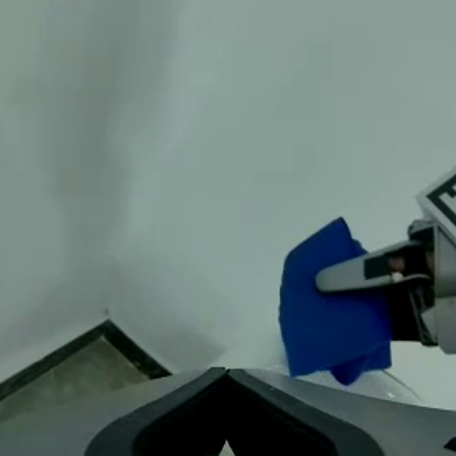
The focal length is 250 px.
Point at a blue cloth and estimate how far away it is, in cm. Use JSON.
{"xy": [339, 333], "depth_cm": 21.5}
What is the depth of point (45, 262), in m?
0.440
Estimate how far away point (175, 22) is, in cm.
37.0
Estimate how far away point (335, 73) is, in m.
0.429
